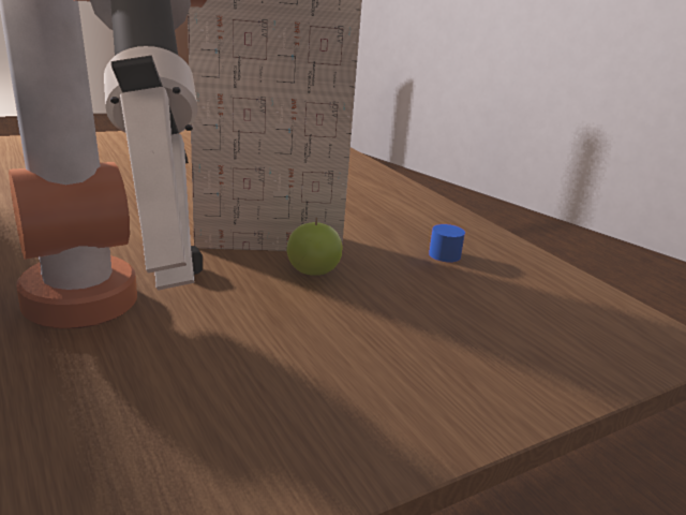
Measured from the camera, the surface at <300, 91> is 779 millimetres away.
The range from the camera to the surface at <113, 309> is 669 millimetres.
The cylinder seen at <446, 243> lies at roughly 865 millimetres from the camera.
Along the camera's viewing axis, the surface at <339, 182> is 834 millimetres out.
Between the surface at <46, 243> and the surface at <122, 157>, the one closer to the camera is the surface at <46, 243>.
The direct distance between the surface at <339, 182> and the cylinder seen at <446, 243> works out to 172 millimetres.
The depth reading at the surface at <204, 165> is 808 millimetres.
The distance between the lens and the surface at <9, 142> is 1231 millimetres.
